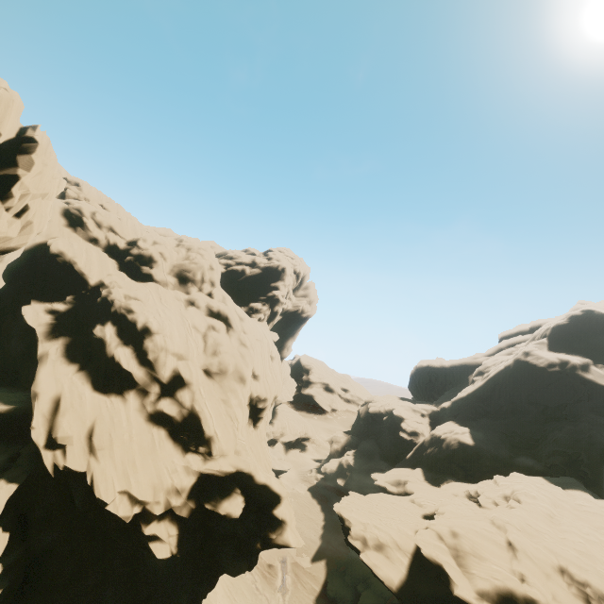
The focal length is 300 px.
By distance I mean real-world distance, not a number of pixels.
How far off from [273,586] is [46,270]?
159 ft

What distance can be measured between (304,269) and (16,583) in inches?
2302

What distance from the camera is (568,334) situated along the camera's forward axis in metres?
59.3

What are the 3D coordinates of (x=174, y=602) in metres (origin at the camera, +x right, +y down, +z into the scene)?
(-8.97, 21.09, 21.19)

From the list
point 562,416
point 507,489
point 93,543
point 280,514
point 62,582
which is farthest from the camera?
point 562,416

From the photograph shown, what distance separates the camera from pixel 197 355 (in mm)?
30844

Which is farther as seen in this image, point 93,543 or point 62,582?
point 93,543

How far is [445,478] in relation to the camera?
152 feet

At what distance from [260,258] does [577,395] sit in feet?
192

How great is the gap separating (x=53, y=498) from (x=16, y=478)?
2557 millimetres

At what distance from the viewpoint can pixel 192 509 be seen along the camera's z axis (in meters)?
22.2

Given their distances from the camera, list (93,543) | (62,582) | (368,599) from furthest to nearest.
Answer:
1. (368,599)
2. (93,543)
3. (62,582)

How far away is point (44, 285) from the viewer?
3089 cm

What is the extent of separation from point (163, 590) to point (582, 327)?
7745cm

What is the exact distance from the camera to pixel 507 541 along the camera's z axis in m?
27.1

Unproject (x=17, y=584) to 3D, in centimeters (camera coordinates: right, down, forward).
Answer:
(-1612, 1601, 1711)

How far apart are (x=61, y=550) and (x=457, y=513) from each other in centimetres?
3569

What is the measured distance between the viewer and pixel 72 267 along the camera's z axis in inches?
1261

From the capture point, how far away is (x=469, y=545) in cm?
2680

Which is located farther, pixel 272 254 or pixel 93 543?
pixel 272 254

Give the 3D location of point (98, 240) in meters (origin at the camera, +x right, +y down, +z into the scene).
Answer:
(-25.53, -7.76, 37.91)

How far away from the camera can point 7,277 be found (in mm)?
29875

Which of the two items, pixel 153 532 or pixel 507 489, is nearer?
pixel 153 532
